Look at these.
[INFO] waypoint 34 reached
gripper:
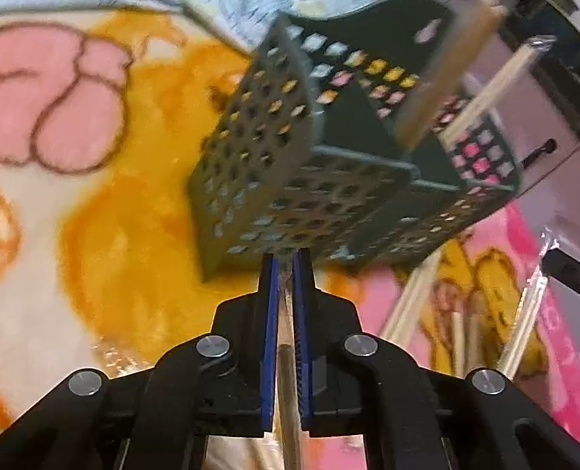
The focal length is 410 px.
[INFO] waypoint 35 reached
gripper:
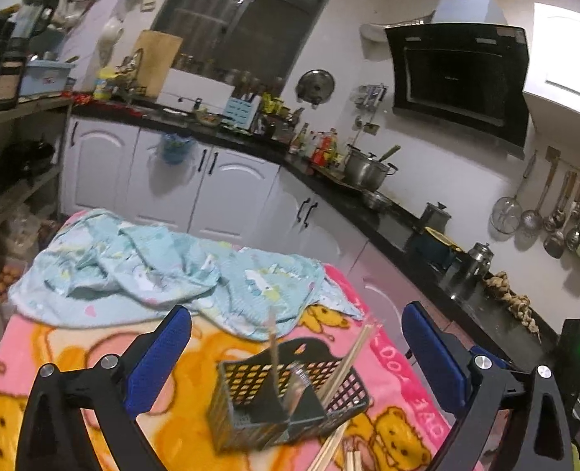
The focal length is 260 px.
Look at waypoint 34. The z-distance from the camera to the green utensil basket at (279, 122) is sixteen centimetres.
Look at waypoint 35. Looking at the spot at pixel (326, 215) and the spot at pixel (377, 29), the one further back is the spot at pixel (377, 29).
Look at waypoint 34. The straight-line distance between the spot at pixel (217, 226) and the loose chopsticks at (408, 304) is fifteen centimetres.
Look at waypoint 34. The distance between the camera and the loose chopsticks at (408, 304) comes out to twenty-eight centimetres.
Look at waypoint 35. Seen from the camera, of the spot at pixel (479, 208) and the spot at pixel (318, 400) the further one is the spot at pixel (479, 208).
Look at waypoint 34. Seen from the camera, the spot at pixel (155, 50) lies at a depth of twenty-eight centimetres.
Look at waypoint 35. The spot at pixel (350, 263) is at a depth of eighty-eight centimetres.
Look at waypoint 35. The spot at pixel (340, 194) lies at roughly one hundred four centimetres from the camera.
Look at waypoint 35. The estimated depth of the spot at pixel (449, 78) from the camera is ninety-two centimetres.
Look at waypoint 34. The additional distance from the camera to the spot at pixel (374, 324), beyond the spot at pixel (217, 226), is six centimetres.
